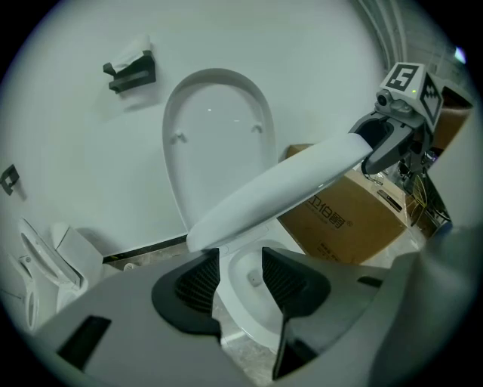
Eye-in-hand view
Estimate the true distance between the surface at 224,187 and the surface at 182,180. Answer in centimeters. About 14.5 cm
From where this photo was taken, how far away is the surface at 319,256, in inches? About 27.2 in
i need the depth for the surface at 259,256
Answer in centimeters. About 55.0 cm
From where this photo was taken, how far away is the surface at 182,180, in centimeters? About 32.6 cm
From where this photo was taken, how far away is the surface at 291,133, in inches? About 26.5 in
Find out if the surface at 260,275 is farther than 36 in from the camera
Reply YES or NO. NO
